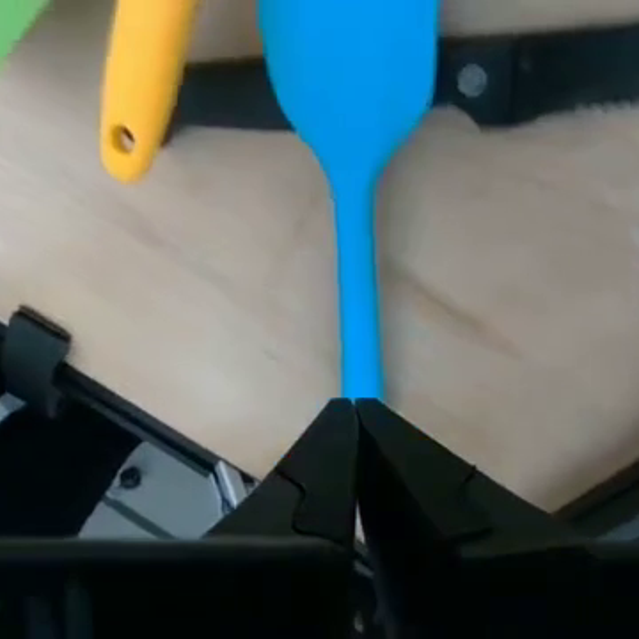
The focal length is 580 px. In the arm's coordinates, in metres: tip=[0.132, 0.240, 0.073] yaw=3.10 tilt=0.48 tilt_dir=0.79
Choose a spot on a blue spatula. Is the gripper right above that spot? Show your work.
Blue spatula: pixel (348, 107)
Spot straight below the gripper: (418, 228)
Offset right in the image ~ -0.018 m
Offset up in the image ~ 0.039 m
Image right, in the arm's axes = (cos(yaw), sin(yaw)) = (cos(3.10), sin(3.10)) = (-0.999, 0.042)
Image up, in the arm's axes = (-sin(yaw), cos(yaw)) = (-0.042, -0.999)
Move = offset right * image right + offset up * image up = -0.018 * (-0.999, 0.042) + 0.039 * (-0.042, -0.999) = (0.016, -0.040) m
Target = tip + move = (0.132, 0.240) + (0.016, -0.040) = (0.148, 0.200) m
Distance to move = sqrt(0.016**2 + (-0.040)**2) = 0.043 m
Lined up (within 0.02 m)? 0.043 >= 0.02, so no
